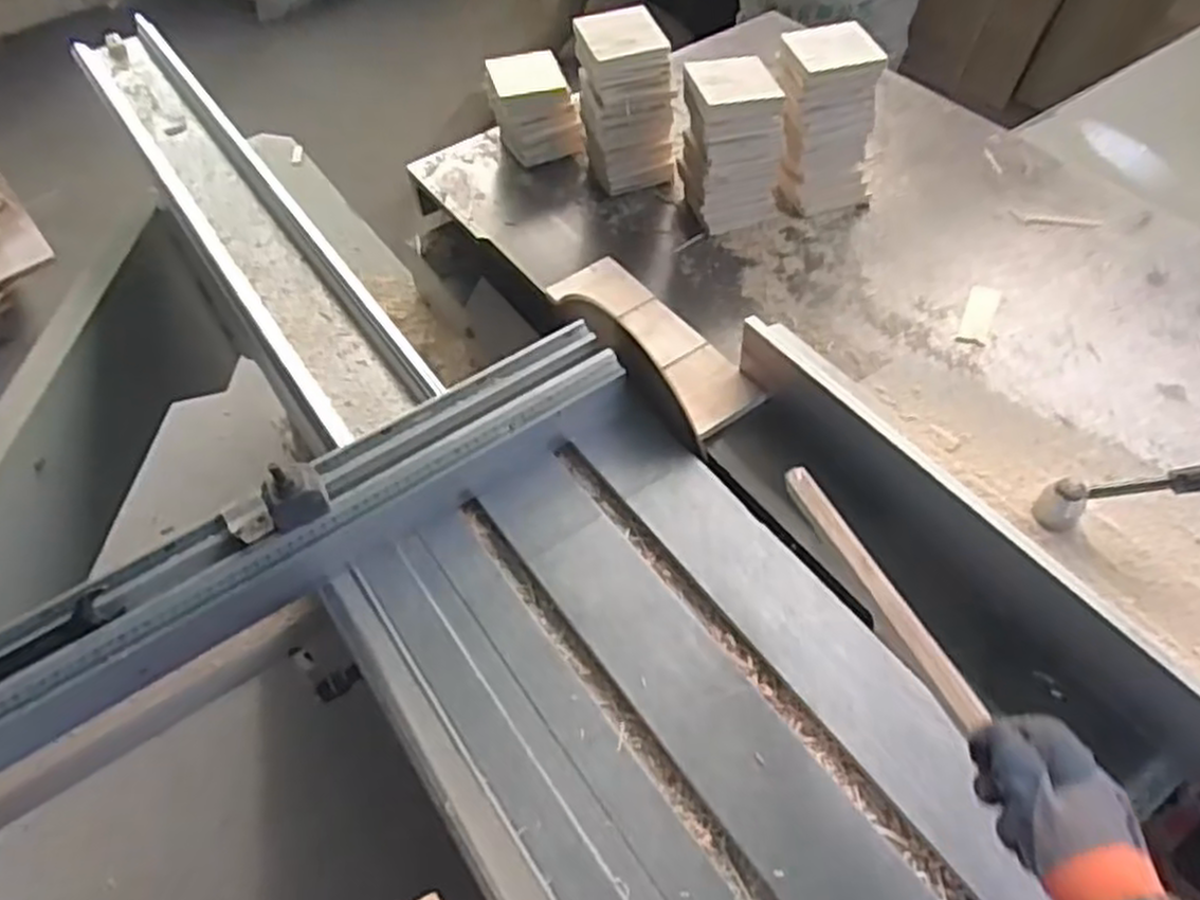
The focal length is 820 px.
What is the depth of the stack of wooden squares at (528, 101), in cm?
108.8
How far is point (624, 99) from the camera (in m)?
0.962
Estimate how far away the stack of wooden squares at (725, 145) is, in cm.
95.6
